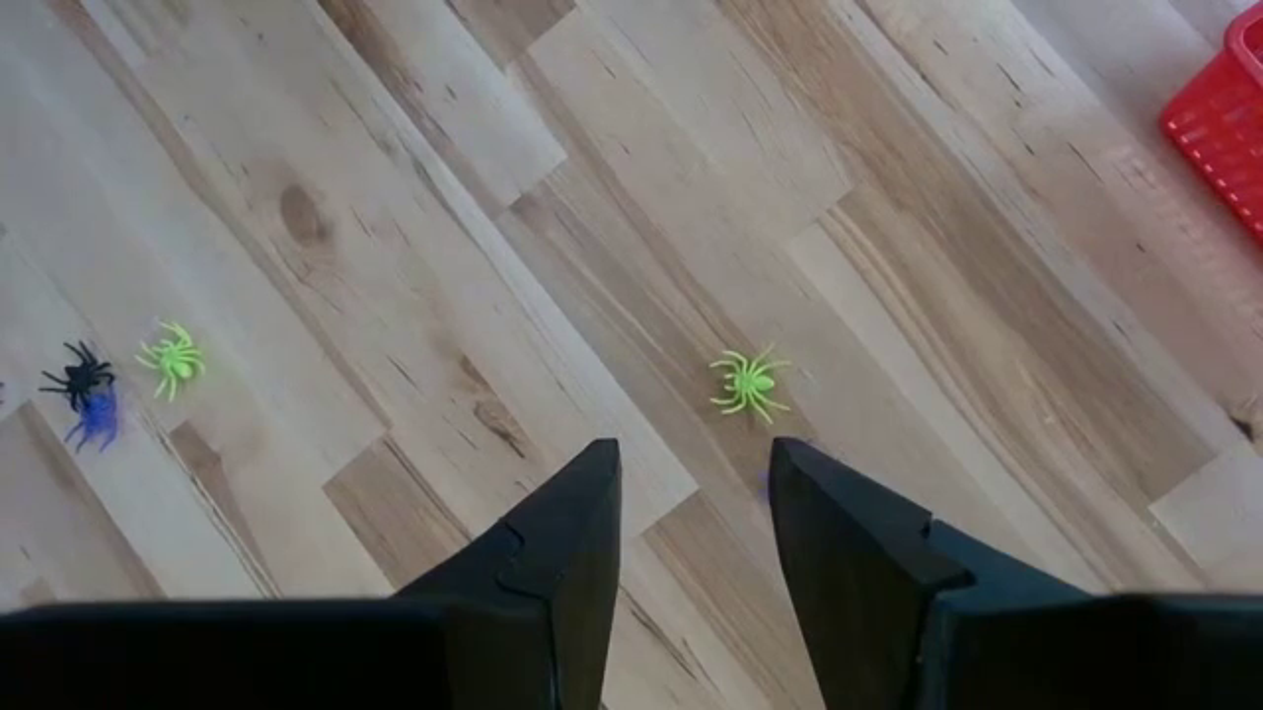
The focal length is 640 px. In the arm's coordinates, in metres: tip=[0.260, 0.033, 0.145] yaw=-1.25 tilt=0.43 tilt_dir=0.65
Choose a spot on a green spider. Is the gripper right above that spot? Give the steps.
Green spider: at (750, 381)
Where the gripper would land: (724, 418)
Error right in the picture: about 0.010 m
Error up in the picture: about 0.016 m
Picture right, in the arm's axes = (cos(yaw), sin(yaw)) = (cos(-1.25), sin(-1.25)) = (0.315, -0.949)
Picture up, in the arm's axes = (-sin(yaw), cos(yaw)) = (0.949, 0.315)
Move = error right * picture right + error up * picture up = 0.010 * (0.315, -0.949) + 0.016 * (0.949, 0.315) = (0.018, -0.004) m
Target = tip + move = (0.260, 0.033) + (0.018, -0.004) = (0.278, 0.029) m
Length of the move = sqrt(0.018^2 + (-0.004)^2) = 0.018 m
Lined up (within 0.02 m)? 0.018 < 0.02, so yes
